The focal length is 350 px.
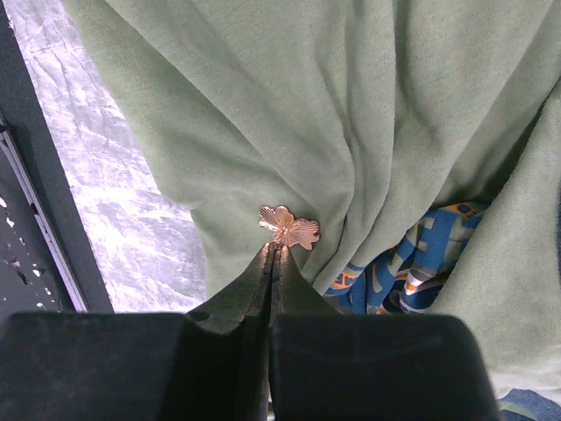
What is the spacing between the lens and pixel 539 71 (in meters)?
0.116

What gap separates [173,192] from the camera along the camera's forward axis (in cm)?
14.3

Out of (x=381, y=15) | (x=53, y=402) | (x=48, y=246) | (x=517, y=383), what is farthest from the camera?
(x=48, y=246)

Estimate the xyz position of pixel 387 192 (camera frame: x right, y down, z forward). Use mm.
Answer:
(38, -6, 132)

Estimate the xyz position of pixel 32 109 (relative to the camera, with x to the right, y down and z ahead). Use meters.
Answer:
(-0.115, -0.045, 0.154)

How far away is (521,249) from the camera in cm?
12.4

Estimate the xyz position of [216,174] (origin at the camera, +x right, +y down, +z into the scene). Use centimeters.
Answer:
(-2.9, -1.4, 14.3)

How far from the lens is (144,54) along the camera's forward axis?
115 millimetres

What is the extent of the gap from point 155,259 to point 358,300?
0.115 meters

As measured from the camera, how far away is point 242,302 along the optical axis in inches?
3.33

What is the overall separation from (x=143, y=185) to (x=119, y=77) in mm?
62

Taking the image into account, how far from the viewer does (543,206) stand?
122 millimetres

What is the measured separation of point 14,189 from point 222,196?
11.5cm

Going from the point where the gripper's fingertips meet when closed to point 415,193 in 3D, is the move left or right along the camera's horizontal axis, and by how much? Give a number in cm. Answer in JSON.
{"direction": "right", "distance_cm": 5.5}

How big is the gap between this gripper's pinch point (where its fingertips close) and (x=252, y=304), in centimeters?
6.6

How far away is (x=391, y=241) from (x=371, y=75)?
6.8cm

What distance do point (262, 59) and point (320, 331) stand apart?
0.356 ft

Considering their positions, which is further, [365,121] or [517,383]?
[517,383]

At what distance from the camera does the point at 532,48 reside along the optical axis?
11.1cm

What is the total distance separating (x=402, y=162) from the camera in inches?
5.04

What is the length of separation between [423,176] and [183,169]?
93 mm

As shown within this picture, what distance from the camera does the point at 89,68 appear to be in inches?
5.45

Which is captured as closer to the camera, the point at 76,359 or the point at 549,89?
the point at 76,359

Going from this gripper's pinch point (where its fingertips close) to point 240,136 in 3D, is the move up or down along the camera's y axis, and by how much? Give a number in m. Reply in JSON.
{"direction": "up", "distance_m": 0.046}

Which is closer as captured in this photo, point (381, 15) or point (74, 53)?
point (381, 15)

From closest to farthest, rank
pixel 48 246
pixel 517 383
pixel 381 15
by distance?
pixel 381 15, pixel 517 383, pixel 48 246

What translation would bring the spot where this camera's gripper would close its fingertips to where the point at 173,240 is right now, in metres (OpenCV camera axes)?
(-0.056, -0.001, 0.038)
